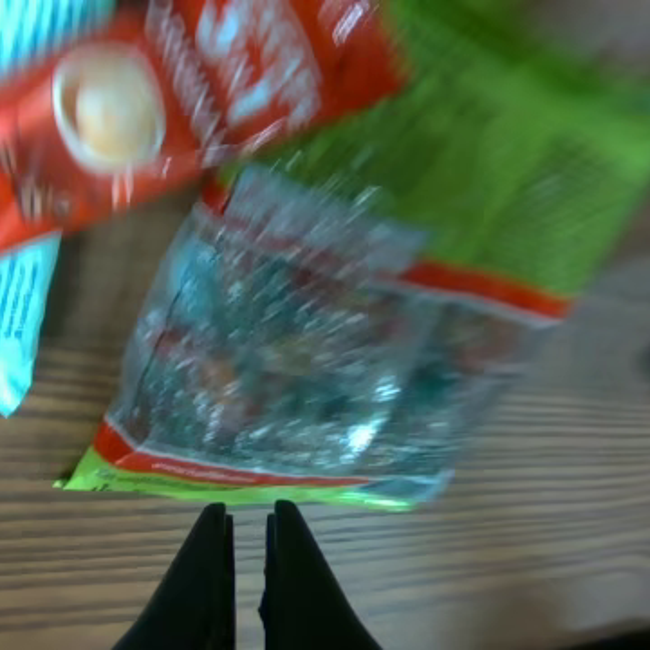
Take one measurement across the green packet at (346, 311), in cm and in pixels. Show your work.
Physical span: about 14.8 cm
Opposite edges: (204, 499), (547, 48)
Span in pixels = sqrt((547 - 204)^2 + (499 - 48)^2) = 567 px
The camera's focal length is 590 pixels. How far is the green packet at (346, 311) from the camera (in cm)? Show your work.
Distance = focal length * physical span / span in pixels = 590 * 14.8 / 567 = 15.4 cm
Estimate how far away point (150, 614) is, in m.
0.062
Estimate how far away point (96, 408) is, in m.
0.164
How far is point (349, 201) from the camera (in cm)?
12.6
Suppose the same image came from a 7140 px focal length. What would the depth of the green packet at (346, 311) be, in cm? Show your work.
Distance = focal length * physical span / span in pixels = 7140 * 14.8 / 567 = 186.4 cm
